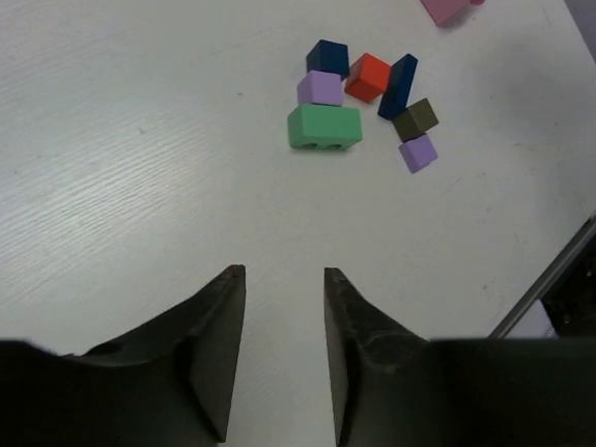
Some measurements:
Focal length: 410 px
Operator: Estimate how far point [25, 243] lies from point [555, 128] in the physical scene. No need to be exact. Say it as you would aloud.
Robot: Sixty centimetres
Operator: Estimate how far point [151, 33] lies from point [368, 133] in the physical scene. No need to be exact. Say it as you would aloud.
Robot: Twenty-one centimetres
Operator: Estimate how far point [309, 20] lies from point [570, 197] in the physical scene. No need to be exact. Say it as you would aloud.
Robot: Forty centimetres
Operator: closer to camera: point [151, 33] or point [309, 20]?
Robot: Point [151, 33]
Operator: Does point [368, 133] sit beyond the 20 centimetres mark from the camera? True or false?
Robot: True
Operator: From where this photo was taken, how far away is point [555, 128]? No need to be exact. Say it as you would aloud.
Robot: Fifty-three centimetres
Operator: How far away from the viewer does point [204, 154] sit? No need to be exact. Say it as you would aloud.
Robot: Thirty-three centimetres
